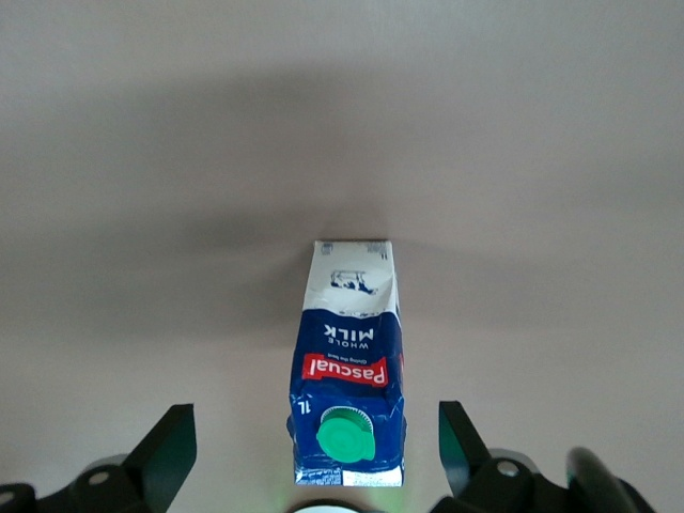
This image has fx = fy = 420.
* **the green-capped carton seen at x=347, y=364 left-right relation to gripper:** right
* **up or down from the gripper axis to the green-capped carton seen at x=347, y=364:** down
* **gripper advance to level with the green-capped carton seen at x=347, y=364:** 10.1 cm
